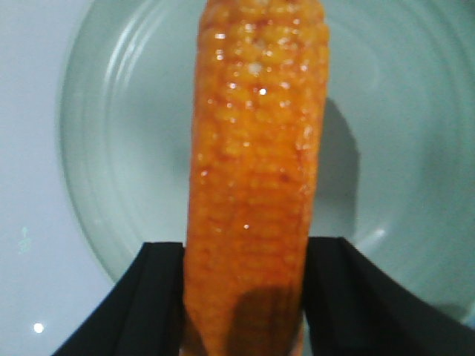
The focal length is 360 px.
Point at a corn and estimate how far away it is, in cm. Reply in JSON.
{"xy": [261, 79], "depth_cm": 8.8}
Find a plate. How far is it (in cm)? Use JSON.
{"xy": [396, 179], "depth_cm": 15.0}
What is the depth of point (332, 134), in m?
0.16
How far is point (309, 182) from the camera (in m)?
0.09
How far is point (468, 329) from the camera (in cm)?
7.2
